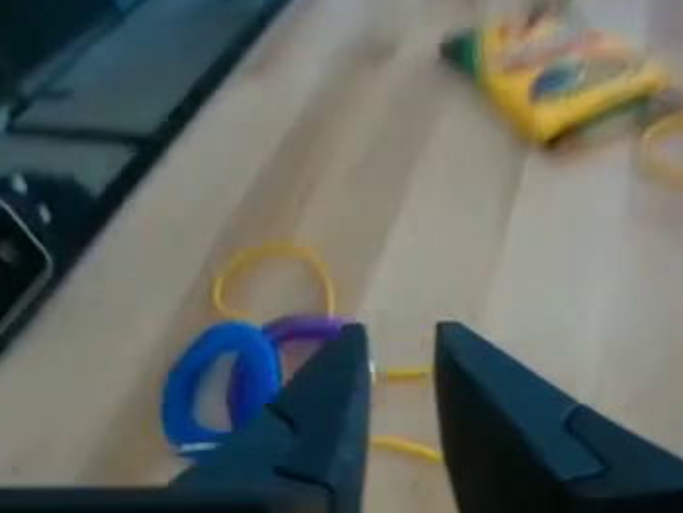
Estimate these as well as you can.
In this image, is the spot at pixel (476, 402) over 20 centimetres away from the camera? no
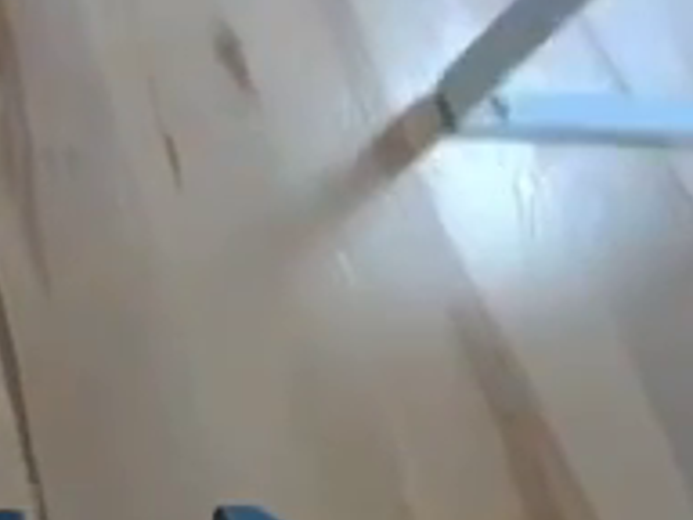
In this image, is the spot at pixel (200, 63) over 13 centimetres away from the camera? yes
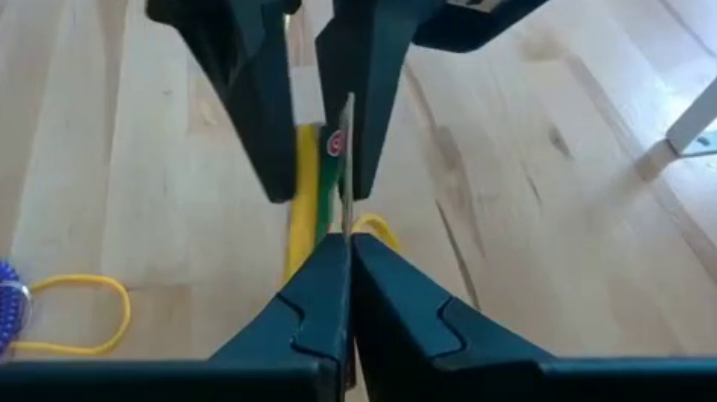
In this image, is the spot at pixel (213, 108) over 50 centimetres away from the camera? no
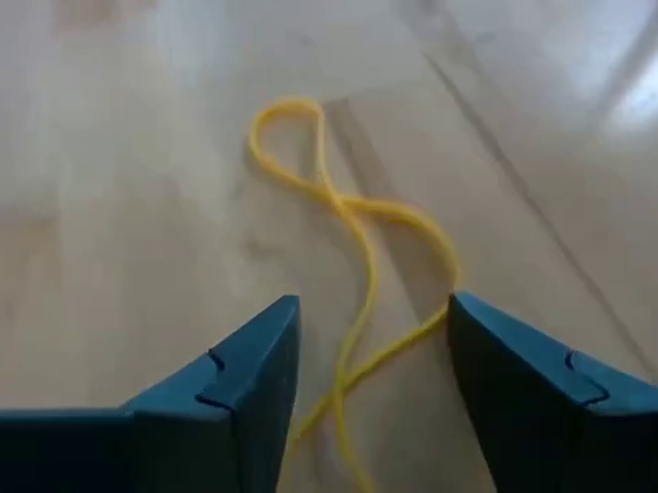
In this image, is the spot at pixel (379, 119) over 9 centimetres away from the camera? yes
